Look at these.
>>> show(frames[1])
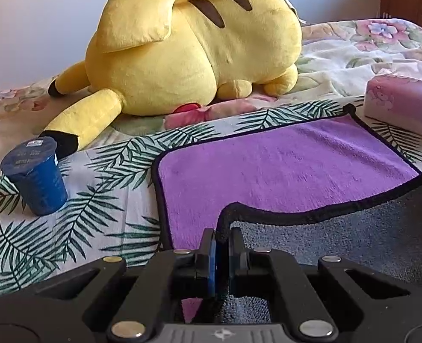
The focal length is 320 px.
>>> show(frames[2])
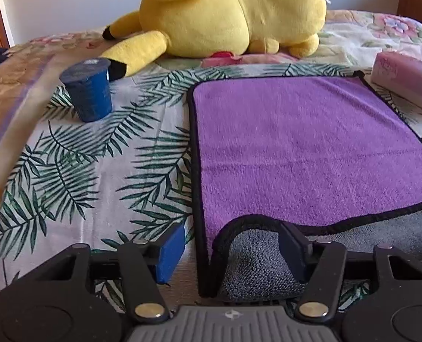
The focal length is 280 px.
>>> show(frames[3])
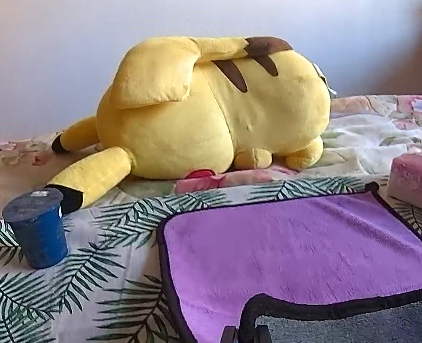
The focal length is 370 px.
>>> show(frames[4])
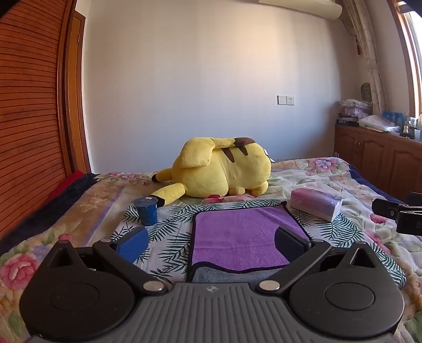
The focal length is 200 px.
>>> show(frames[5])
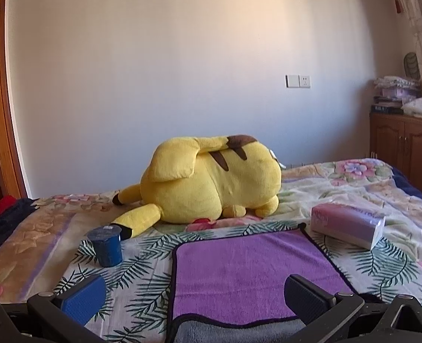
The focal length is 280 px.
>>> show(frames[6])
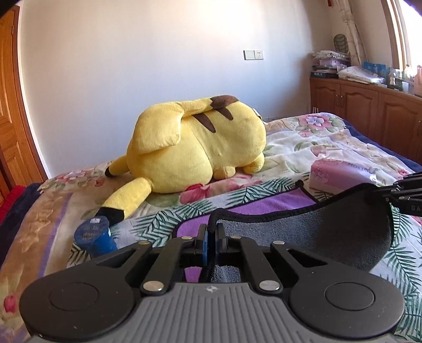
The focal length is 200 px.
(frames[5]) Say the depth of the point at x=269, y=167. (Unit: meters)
0.70 m
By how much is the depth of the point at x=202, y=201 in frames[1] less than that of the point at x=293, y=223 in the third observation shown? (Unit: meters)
0.09 m
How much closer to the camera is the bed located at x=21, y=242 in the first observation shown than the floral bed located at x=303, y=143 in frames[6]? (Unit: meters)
0.38 m
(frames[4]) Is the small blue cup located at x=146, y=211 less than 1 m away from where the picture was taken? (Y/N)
Y
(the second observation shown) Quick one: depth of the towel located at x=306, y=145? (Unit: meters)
0.26 m
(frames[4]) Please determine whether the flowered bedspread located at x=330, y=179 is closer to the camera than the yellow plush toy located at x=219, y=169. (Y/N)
N
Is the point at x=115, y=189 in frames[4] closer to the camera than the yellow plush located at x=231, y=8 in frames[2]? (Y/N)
N
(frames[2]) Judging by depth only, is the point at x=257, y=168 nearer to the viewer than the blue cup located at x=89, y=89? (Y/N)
Y
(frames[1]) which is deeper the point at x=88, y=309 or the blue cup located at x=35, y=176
The blue cup located at x=35, y=176
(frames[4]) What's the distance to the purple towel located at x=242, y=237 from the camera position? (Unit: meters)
0.43 m
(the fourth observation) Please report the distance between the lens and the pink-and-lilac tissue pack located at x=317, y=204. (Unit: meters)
0.49 m
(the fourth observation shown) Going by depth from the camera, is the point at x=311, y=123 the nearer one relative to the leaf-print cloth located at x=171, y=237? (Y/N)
N
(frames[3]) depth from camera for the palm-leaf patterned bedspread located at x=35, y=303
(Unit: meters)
0.29 m
